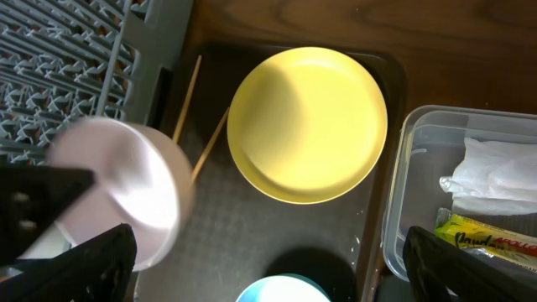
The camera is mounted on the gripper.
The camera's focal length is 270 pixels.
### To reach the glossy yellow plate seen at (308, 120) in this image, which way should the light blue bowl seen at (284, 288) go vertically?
up

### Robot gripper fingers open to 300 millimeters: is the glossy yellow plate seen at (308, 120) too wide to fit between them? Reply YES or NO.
NO

